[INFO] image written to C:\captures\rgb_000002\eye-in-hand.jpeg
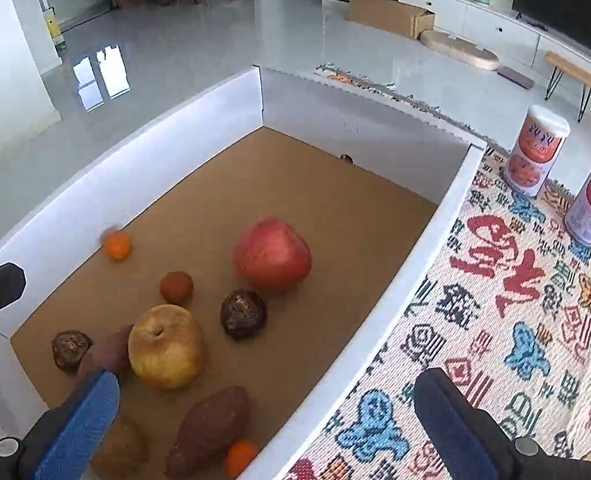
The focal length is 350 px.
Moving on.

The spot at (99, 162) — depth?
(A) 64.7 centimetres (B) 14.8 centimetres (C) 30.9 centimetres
C
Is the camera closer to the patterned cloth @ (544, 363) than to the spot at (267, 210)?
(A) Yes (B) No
A
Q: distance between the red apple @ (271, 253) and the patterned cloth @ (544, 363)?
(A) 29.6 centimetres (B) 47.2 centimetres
A
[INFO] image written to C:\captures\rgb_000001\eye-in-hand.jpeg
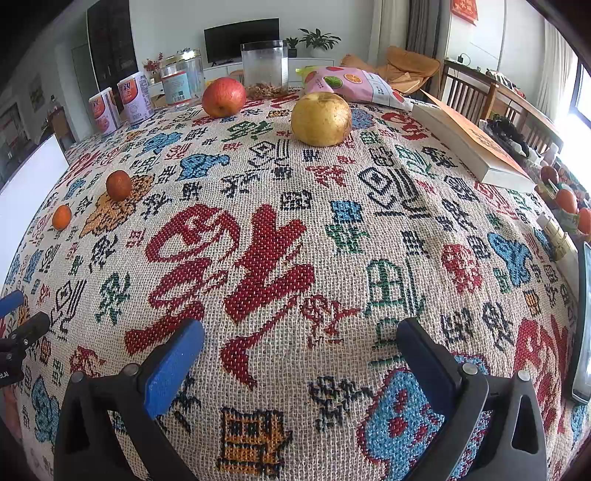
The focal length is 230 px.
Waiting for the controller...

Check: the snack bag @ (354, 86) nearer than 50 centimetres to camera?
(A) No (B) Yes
B
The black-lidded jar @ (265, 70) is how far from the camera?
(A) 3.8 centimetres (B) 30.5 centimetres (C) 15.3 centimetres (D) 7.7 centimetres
B
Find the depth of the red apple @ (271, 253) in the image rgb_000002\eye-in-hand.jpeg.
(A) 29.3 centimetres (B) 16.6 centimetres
A
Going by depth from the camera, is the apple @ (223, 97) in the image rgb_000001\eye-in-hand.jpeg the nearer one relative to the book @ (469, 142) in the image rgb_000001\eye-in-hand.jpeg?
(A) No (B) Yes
A
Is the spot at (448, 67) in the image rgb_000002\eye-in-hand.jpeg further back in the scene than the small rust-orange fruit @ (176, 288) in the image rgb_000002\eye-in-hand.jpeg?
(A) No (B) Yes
B
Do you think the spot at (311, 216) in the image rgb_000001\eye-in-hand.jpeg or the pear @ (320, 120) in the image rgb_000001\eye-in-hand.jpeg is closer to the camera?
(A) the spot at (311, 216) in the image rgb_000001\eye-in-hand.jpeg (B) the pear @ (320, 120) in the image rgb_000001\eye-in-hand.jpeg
A
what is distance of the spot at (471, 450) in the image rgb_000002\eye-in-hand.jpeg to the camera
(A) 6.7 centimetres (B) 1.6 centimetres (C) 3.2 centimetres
A
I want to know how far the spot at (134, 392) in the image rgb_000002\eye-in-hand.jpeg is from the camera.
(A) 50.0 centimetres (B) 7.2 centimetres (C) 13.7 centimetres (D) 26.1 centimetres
D
